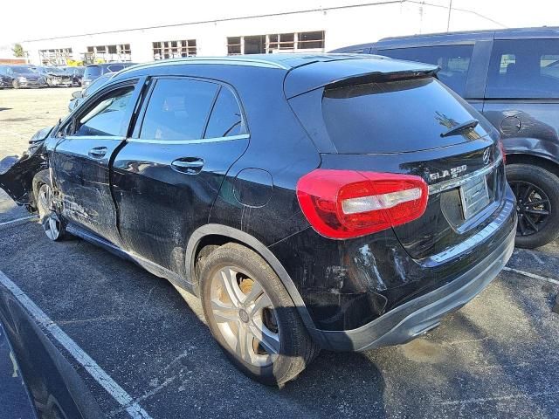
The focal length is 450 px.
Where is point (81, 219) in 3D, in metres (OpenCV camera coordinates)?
(-1.72, 0.09, 3.88)

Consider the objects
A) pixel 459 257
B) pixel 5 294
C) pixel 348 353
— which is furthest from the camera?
pixel 348 353

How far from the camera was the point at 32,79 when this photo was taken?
102 feet

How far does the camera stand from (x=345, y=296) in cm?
204

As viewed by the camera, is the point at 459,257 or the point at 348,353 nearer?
the point at 459,257

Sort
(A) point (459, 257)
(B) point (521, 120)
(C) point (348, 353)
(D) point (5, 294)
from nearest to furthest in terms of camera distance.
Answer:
(D) point (5, 294)
(A) point (459, 257)
(C) point (348, 353)
(B) point (521, 120)

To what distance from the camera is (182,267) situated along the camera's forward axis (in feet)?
9.50

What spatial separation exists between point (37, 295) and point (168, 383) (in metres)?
1.65

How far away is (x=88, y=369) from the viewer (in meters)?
2.71

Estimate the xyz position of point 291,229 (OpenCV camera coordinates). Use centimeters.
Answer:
(6, 9, 210)

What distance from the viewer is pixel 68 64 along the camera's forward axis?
4769cm

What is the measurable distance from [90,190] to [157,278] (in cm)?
92

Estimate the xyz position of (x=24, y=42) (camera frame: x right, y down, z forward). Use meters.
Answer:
(-38.37, -25.21, 67.31)

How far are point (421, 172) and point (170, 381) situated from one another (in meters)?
1.83

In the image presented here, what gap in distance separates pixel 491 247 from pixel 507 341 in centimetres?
84

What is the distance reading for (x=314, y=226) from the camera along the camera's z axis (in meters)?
2.02

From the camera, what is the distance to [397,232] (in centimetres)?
202

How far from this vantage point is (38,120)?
47.4 ft

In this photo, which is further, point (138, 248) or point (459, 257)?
point (138, 248)

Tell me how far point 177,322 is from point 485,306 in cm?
228

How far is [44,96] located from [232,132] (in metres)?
27.1

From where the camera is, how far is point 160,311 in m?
3.32
